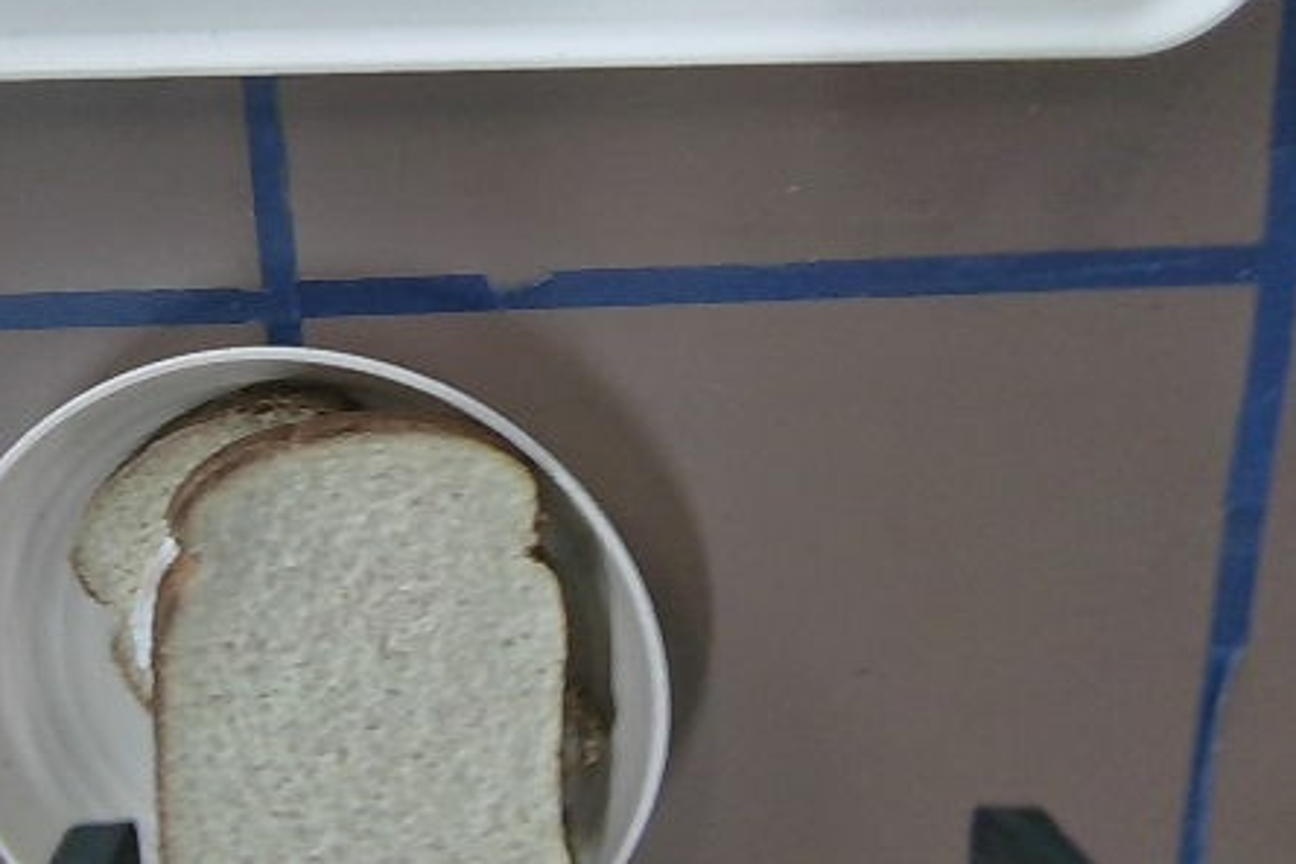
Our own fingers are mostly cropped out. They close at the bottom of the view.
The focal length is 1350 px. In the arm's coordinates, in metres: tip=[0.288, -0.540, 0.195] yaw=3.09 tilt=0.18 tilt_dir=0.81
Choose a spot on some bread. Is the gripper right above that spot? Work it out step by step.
Bread: at (360, 605)
Going straight down, the gripper lands at: (584, 405)
Gap right in the image ≈ -0.054 m
Gap up in the image ≈ -0.042 m
Image right, in the arm's axes = (cos(yaw), sin(yaw)) = (cos(3.09), sin(3.09)) = (-0.999, 0.052)
Image up, in the arm's axes = (-sin(yaw), cos(yaw)) = (-0.052, -0.999)
Move = gap right × image right + gap up × image up = -0.054 × (-0.999, 0.052) + (-0.042) × (-0.052, -0.999) = (0.056, 0.039) m
Goal = tip + move = (0.288, -0.540) + (0.056, 0.039) = (0.344, -0.501) m
Length of the move = √(0.056² + 0.039²) = 0.068 m
Lined up (within 0.02 m)? 0.068 ≥ 0.02, so no
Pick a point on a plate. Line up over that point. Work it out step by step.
Plate: at (48, 742)
Going straight down, the gripper lands at: (584, 405)
Gap right in the image ≈ -0.154 m
Gap up in the image ≈ -0.103 m
Image right, in the arm's axes = (cos(yaw), sin(yaw)) = (cos(3.09), sin(3.09)) = (-0.999, 0.052)
Image up, in the arm's axes = (-sin(yaw), cos(yaw)) = (-0.052, -0.999)
Move = gap right × image right + gap up × image up = -0.154 × (-0.999, 0.052) + (-0.103) × (-0.052, -0.999) = (0.159, 0.095) m
Goal = tip + move = (0.288, -0.540) + (0.159, 0.095) = (0.447, -0.445) m
Length of the move = √(0.159² + 0.095²) = 0.185 m
Lined up to begin with (within 0.02 m)? 0.185 ≥ 0.02, so no
